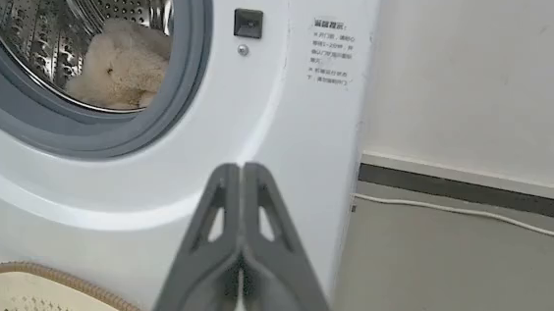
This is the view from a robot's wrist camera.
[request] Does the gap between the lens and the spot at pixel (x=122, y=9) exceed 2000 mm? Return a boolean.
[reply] False
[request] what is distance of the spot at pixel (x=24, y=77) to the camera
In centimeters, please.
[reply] 54.9 cm.
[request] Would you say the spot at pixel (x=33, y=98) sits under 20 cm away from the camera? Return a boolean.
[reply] False
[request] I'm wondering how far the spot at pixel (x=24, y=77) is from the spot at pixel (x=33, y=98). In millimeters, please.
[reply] 31 mm.
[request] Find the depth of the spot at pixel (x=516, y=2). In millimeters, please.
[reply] 787 mm.
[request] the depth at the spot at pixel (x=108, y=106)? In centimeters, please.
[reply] 61.7 cm.
